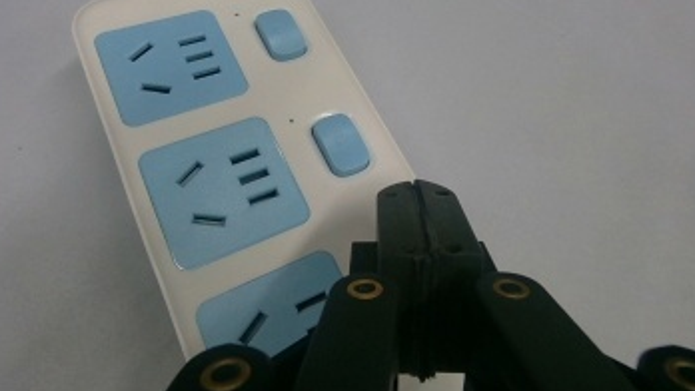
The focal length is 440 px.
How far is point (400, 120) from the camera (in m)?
0.162
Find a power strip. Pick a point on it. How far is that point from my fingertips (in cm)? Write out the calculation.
Where the fingertips would meet: at (410, 220), depth ≈ 11.4 cm
Power strip: at (260, 156), depth ≈ 11.5 cm
Ahead = object depth - fingertip depth = 11.5 - 11.4 = 0.1 cm
Right of the fingertips ≈ -3.9 cm
Down from the fingertips ≈ -1.7 cm
Distance = √(ahead² + right² + down²) = √(0.1² + (-3.9)² + (-1.7)²) = 4.3 cm
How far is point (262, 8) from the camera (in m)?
0.135
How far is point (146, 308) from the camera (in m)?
0.122
